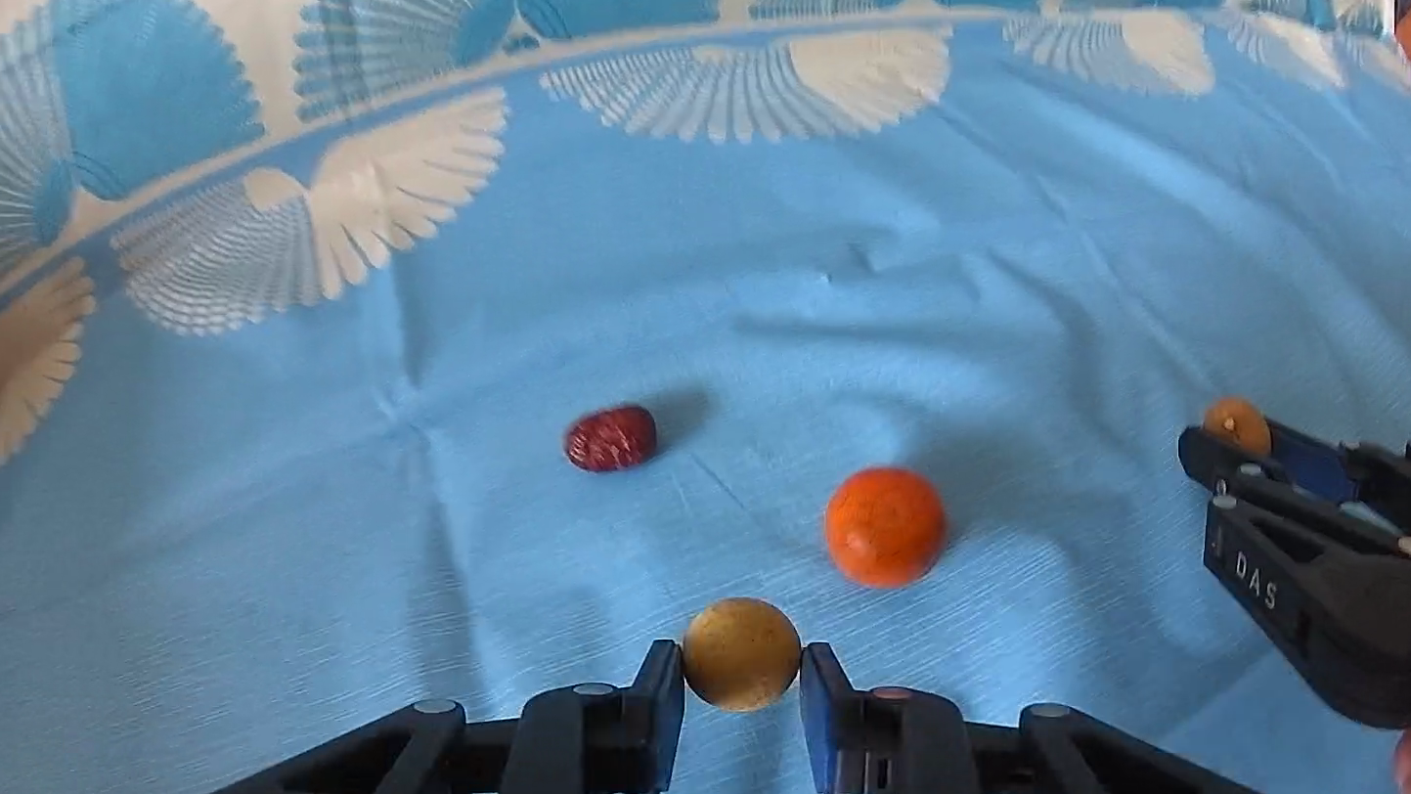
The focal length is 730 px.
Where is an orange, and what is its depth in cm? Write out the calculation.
Pixel: (883, 525)
Opposite edges: (823, 528), (948, 528)
Size in the image = 948 − 823 = 125 px
Actual size ≈ 3.7 cm
Depth = focal length × actual size / size in the image = 730 × 3.7 / 125 = 21.6 cm
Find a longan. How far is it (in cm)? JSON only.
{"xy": [739, 654], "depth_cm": 13.8}
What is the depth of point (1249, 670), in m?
0.197
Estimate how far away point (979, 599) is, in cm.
21.8
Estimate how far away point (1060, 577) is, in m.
0.220
